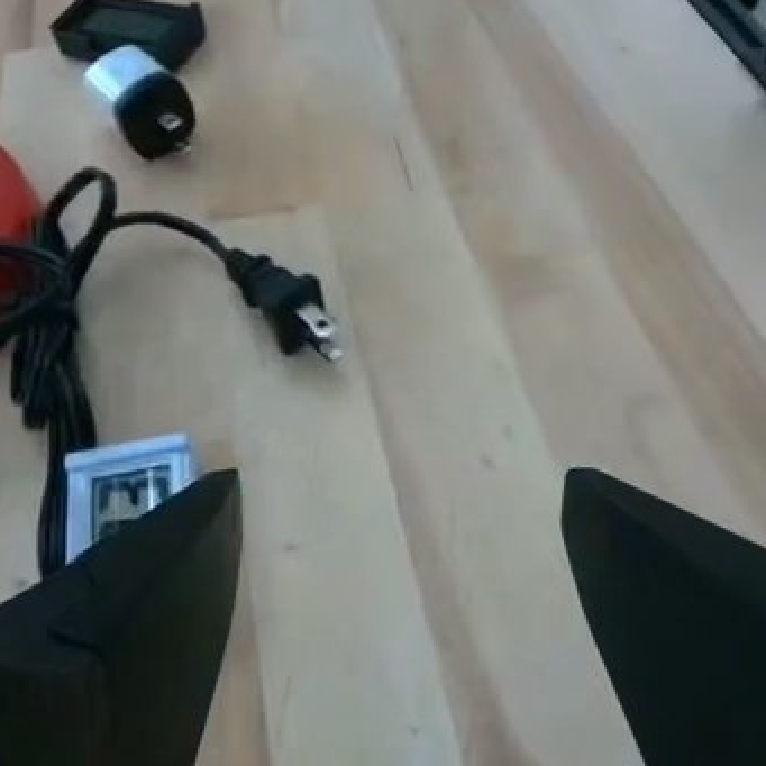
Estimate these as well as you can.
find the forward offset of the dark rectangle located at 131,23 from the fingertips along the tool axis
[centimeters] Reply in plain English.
The fingertips would come level with the dark rectangle located at 131,23 after a forward move of 26.7 cm.

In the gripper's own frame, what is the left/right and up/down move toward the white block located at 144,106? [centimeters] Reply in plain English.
The alignment correction needed for the white block located at 144,106 in the gripper's frame is 8.6 cm to the left and 5.5 cm up.

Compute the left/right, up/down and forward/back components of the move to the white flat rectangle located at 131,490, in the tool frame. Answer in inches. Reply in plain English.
In the gripper frame, the offset from the fingertips to the white flat rectangle located at 131,490 is 2.7 in to the left, 1.7 in down and 3.0 in forward.

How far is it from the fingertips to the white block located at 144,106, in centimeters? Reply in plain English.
The white block located at 144,106 is located 22.2 cm from the end effector's fingertips.

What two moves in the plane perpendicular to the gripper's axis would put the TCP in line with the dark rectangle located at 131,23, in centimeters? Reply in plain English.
To center the dark rectangle located at 131,23 on the tool axis, the gripper moves 10.7 cm to the left and 9.1 cm up.

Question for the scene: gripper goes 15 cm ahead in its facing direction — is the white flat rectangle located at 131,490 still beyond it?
no

